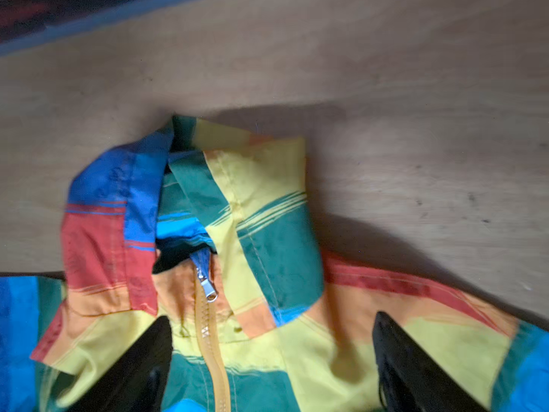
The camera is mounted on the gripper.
How far forward must the end effector still travel before its fingertips come level with the zipper at (207, 294)? 0.07 m
Give me the side offset to the zipper at (207, 294), measured from the fingertips. 0.04 m left
